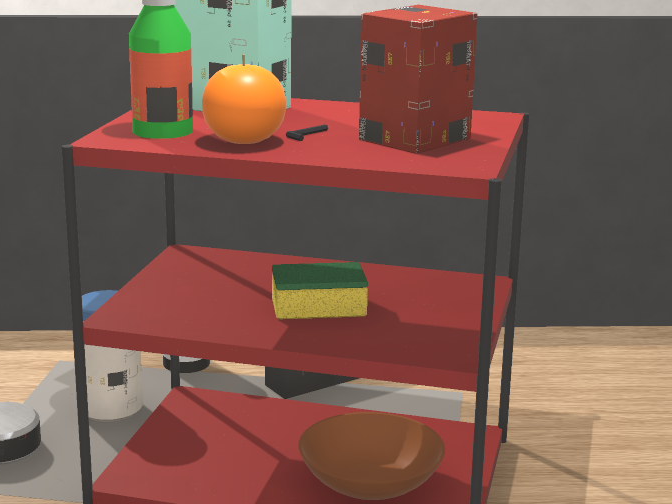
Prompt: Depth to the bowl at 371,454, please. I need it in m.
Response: 1.27

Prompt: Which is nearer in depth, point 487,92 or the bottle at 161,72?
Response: bottle at 161,72

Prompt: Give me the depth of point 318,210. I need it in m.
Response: 1.86

